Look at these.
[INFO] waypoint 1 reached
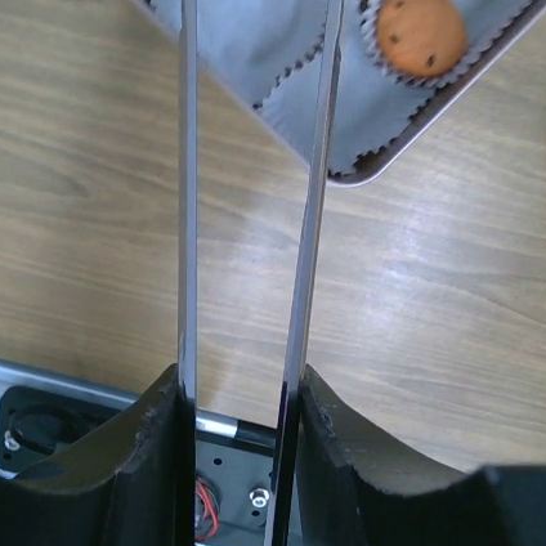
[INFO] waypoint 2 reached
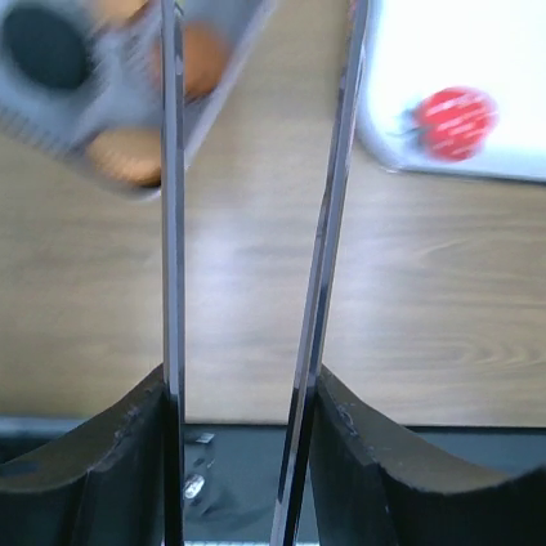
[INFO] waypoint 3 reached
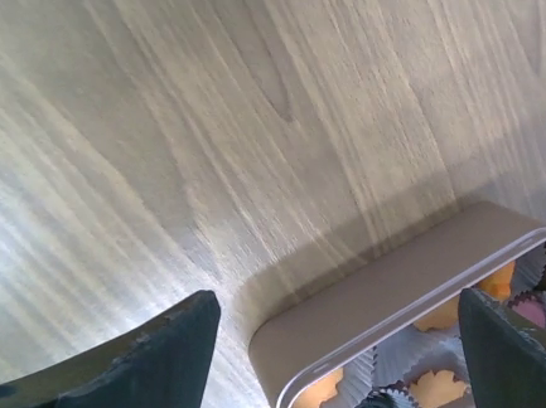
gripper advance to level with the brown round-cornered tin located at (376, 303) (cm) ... 5.8
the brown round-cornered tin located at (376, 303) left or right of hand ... right
